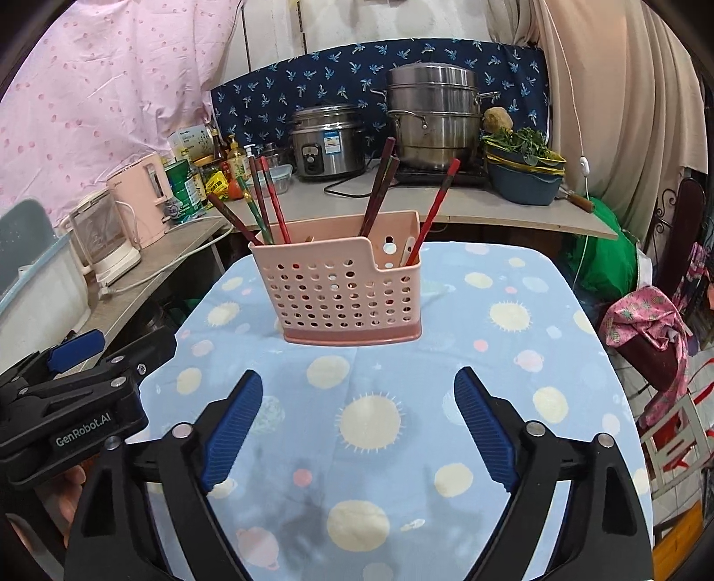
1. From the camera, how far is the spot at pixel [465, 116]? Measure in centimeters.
approx. 58.8 cm
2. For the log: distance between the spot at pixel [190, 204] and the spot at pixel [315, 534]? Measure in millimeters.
approx. 922 mm
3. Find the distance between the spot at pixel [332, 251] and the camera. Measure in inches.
approx. 10.6 in
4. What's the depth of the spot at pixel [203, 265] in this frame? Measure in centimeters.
approx. 70.7 cm
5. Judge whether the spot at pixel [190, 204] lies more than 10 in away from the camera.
yes
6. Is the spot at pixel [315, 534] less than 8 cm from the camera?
no
